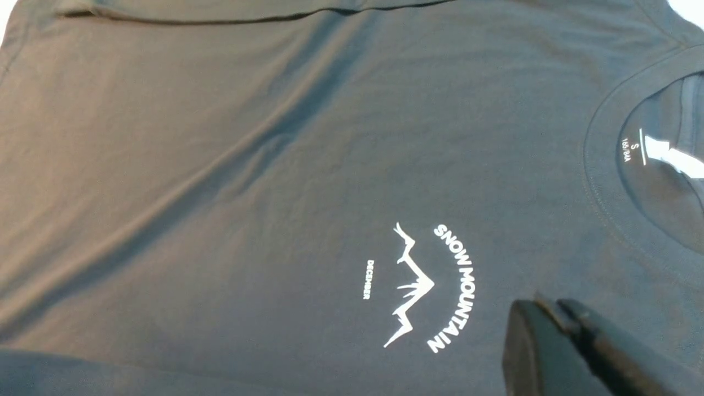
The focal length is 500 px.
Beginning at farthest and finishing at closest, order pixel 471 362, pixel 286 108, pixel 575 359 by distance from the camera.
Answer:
pixel 286 108 → pixel 471 362 → pixel 575 359

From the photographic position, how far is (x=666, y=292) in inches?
12.29

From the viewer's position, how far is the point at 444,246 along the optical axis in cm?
34.9

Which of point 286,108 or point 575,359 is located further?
point 286,108

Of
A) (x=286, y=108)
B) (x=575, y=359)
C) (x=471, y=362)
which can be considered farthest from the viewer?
(x=286, y=108)

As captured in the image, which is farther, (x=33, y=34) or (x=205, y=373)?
(x=33, y=34)

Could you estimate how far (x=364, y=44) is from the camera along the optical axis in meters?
0.442

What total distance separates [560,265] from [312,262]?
16.9 centimetres

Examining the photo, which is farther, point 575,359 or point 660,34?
point 660,34

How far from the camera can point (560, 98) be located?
0.388m

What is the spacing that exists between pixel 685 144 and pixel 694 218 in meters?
0.058

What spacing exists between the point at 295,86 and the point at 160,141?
124 mm

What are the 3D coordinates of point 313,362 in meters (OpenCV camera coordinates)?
(-0.025, 0.104, 0.327)

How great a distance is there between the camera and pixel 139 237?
15.22 inches

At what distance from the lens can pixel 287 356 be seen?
1.085 ft

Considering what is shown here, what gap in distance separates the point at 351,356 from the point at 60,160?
30.2 centimetres

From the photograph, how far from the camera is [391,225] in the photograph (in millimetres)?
362

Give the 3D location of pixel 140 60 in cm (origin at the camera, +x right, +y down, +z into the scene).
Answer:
(-19.8, -13.5, 47.0)

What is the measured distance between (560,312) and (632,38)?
1.235 ft

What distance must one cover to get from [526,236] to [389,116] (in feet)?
0.468

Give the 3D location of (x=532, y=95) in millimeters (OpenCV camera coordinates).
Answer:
(143, -85, 393)

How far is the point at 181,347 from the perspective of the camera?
0.345 meters

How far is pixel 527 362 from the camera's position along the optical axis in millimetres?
102
